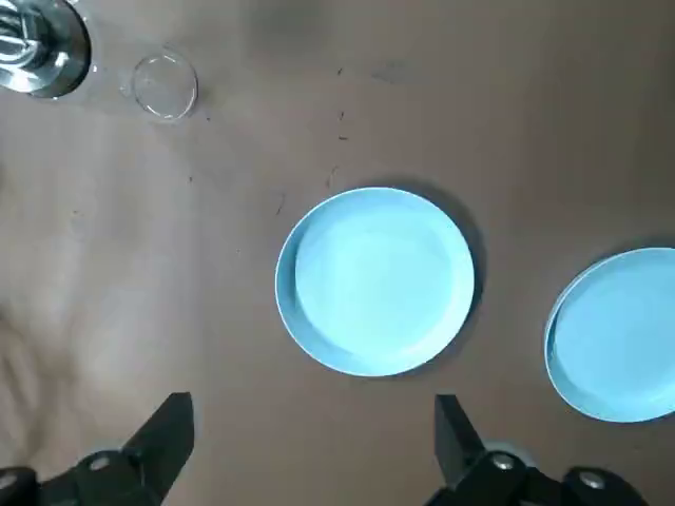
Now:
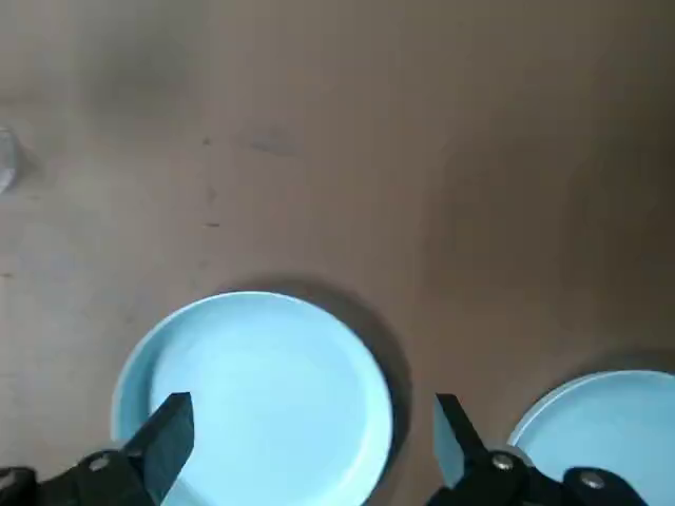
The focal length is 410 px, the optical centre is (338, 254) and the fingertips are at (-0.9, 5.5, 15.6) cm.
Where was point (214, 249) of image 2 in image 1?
[345, 156]
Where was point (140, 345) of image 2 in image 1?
[293, 229]
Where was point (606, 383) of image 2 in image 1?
[635, 258]
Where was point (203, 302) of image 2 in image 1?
[339, 195]
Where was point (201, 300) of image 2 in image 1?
[339, 195]
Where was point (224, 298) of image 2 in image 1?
[355, 193]
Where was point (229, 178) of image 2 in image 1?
[356, 102]
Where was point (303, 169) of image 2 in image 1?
[415, 93]
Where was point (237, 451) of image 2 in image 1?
[358, 305]
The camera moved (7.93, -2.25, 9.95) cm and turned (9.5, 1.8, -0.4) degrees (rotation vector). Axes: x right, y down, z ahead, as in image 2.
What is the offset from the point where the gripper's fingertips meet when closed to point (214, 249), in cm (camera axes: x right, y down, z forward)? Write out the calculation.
Match in image 1: (345, 156)
Lens distortion: small
Without the rotation = (345, 156) rotated by (-9.5, -1.8, 0.4) degrees = (333, 226)
Shift in x = 333 - 214 = 119 px
Pixels from centre = 333 - 338 = -5 px
Depth = (focal length * move right - pixels from centre * move ahead) / shift = (410 * 7.93 - (-5) * 9.95) / 119 = (3251.3 - (-49.75)) / 119 = 3301.05 / 119 = 27.7 cm
Right of the camera = (x - centre x) * depth / focal length = (214 - 338) * 27.7 / 410 = -8.4 cm
Down from the camera = (y - centre y) * depth / focal length = (249 - 254) * 27.7 / 410 = -0.3 cm
From the fingertips = (right, down, depth) - fingertips = (-8.4, -0.3, 27.7) - (-0.9, 5.5, 15.6) = (-7.5, -5.8, 12.1) cm
Between the fingers? no
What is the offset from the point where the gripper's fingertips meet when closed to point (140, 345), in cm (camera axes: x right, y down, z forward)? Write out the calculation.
Match in image 1: (293, 229)
Lens distortion: small
Without the rotation = (293, 229) rotated by (-9.5, -1.8, 0.4) degrees = (280, 297)
Shift in x = 280 - 140 = 140 px
Pixels from centre = 280 - 338 = -58 px
Depth = (focal length * move right - pixels from centre * move ahead) / shift = (410 * 7.93 - (-58) * 9.95) / 140 = (3251.3 - (-577.1)) / 140 = 3828.4 / 140 = 27.3 cm
Right of the camera ≈ -13.4 cm
Down from the camera ≈ 6.1 cm
From the fingertips = (right, down, depth) - fingertips = (-13.4, 6.1, 27.3) - (-0.9, 5.5, 15.6) = (-12.5, 0.6, 11.7) cm
Between the fingers? no
